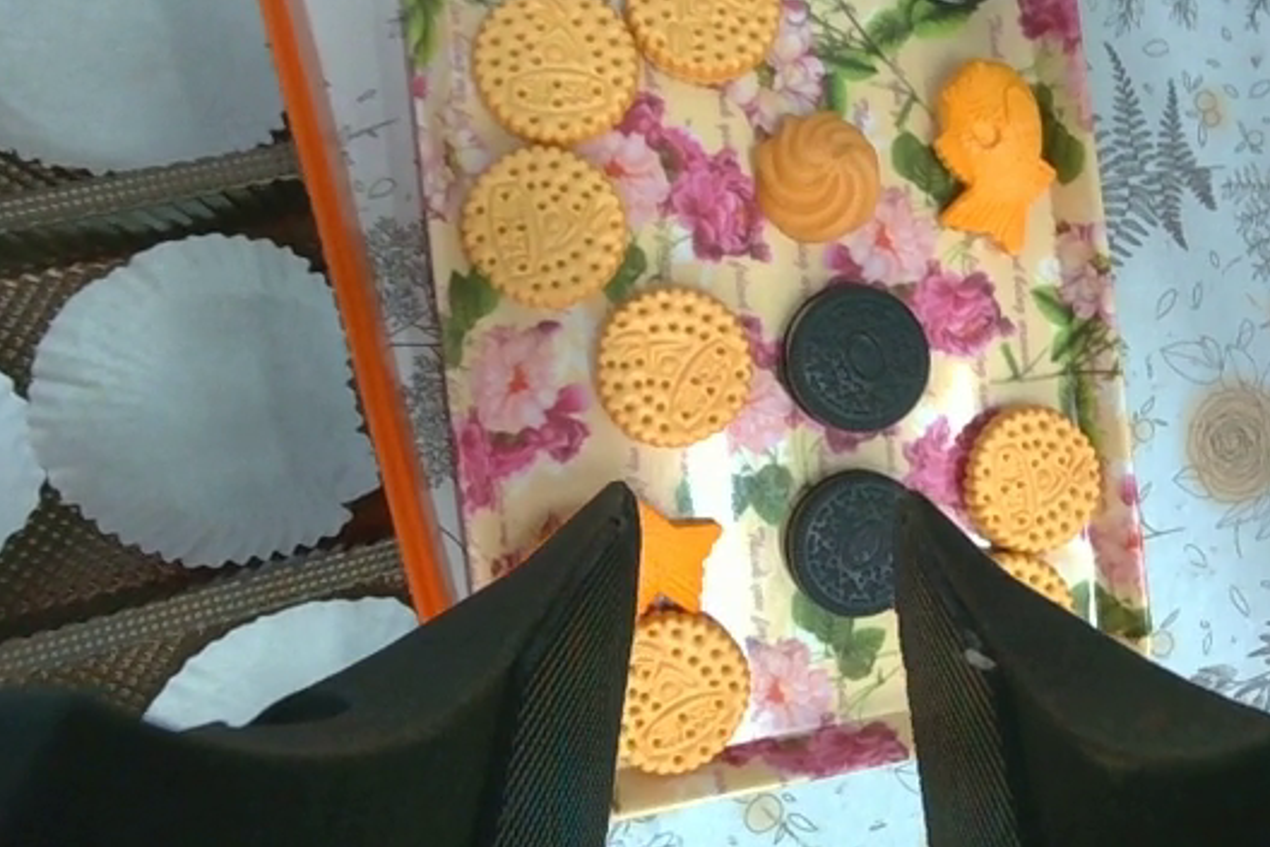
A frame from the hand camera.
Input: Which direction, right or left, must x grow across the image so that the round tan cookie seen at <556, 54> gets a smaller x than the black cookie seen at <852, 354>?
Output: right
Input: When the round tan cookie seen at <556, 54> is spotted after the black cookie seen at <852, 354> during a straight side-to-side glance across the photo, toward which side, left or right, is the glance moving?
Output: left
